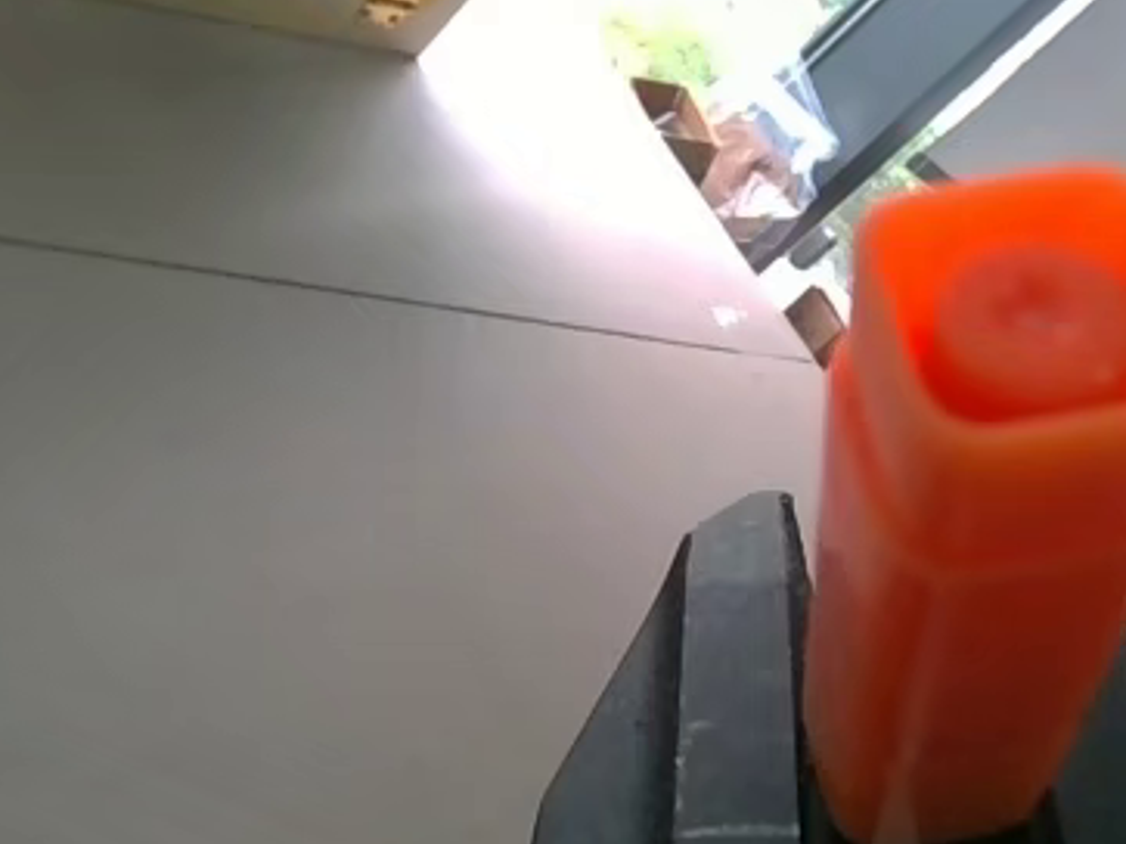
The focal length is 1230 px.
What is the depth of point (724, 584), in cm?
7.7
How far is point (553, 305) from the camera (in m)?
0.451
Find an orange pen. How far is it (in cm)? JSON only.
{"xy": [1034, 364], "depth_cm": 5.4}
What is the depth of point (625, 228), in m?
0.562
